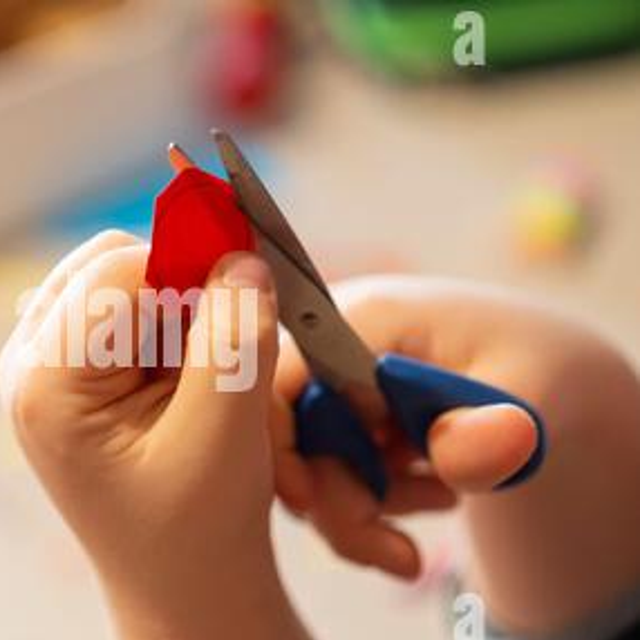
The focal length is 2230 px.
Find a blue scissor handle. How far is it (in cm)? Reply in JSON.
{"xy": [410, 412], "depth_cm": 62.1}
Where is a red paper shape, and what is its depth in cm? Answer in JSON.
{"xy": [193, 229], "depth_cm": 55.9}
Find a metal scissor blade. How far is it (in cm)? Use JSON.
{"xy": [303, 292], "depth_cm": 58.8}
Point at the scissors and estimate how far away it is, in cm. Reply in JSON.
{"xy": [347, 354], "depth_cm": 61.2}
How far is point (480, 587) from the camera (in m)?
0.669
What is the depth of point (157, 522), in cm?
58.1
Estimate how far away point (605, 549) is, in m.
0.651
